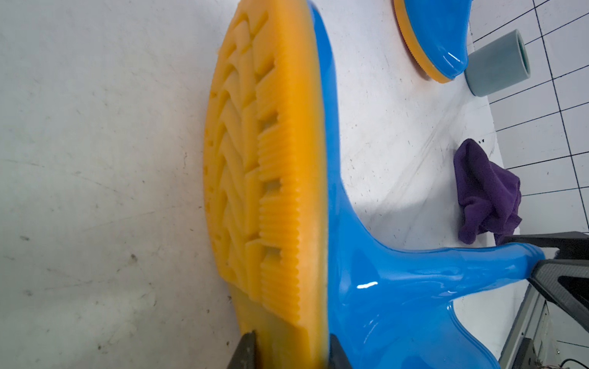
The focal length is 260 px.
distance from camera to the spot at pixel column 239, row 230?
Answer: Somewhere near 0.081 metres.
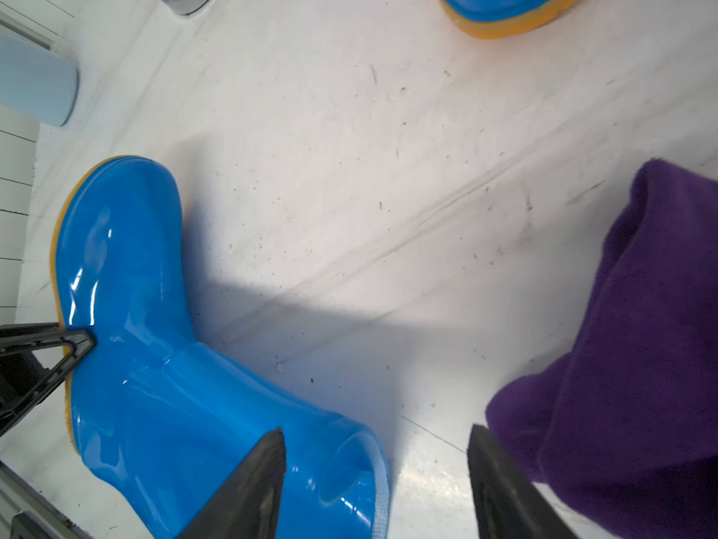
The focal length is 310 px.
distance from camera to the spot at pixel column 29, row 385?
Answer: Somewhere near 0.249 metres.
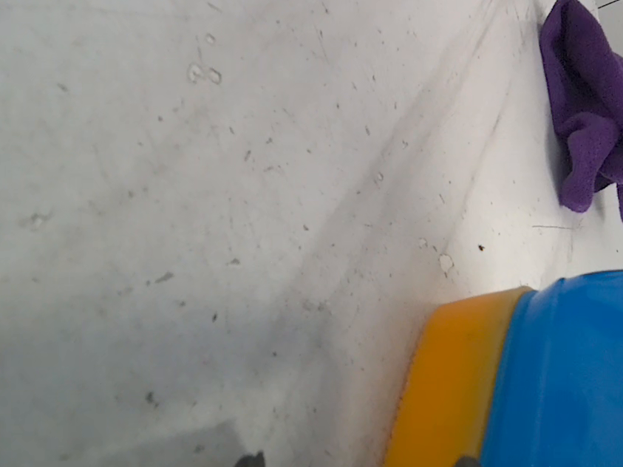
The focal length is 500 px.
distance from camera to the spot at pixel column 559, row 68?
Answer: Somewhere near 0.318 metres.
